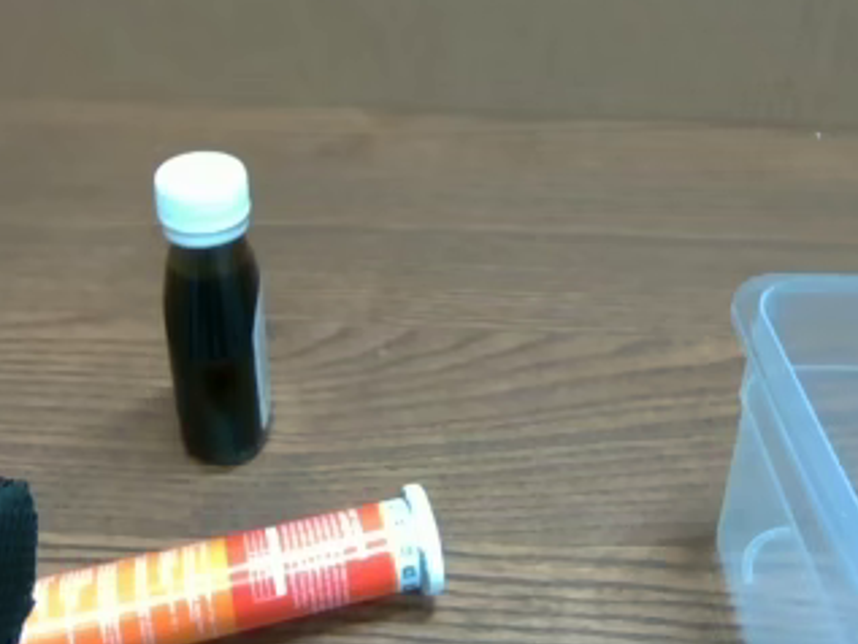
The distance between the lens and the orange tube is 0.246 metres.
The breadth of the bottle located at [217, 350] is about 0.031 metres.
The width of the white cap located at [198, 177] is 0.029 metres.
